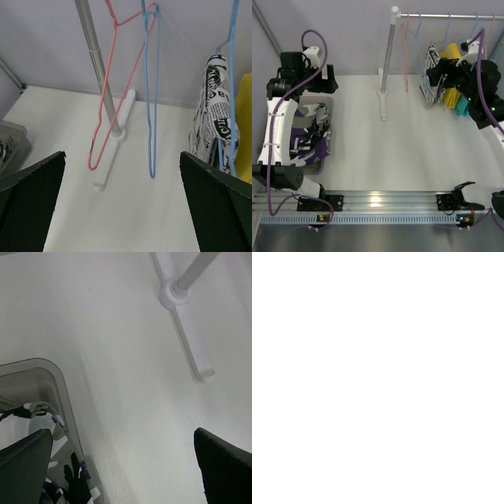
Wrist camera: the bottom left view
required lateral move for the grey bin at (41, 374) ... Left.
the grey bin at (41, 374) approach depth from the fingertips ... 20 centimetres.
